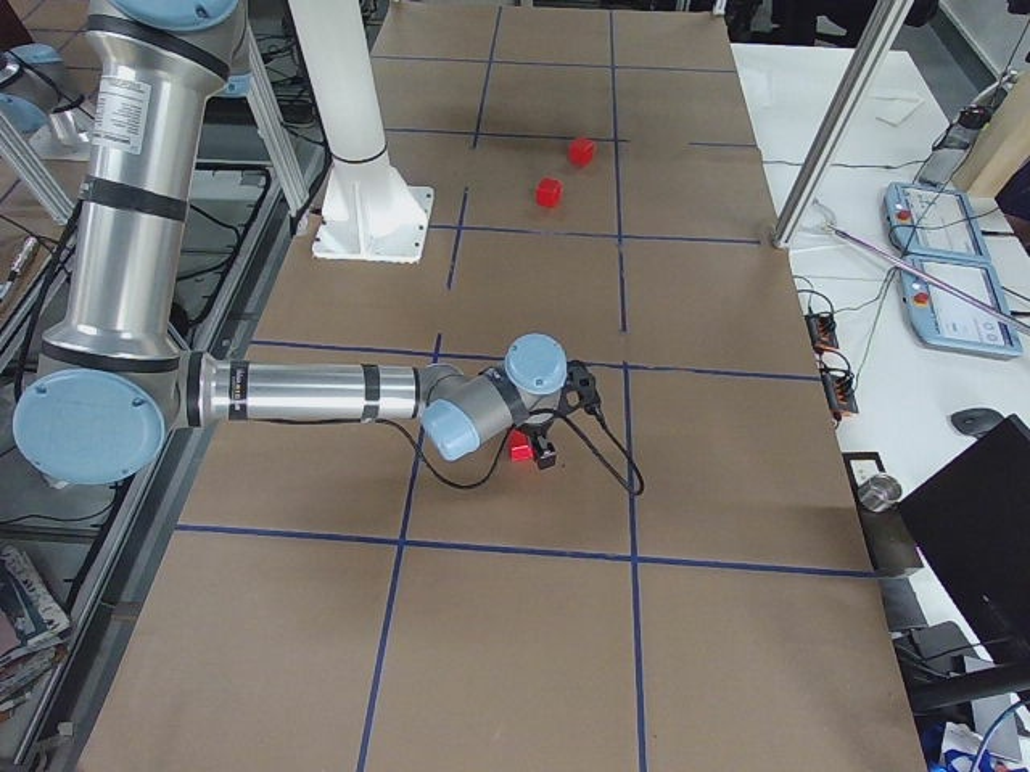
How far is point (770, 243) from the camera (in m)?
1.444
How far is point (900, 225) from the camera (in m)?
1.610
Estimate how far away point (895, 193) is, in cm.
168.8
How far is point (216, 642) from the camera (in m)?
0.934
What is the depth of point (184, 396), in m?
0.701
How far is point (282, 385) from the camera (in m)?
0.753
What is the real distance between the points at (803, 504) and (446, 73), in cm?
163.7
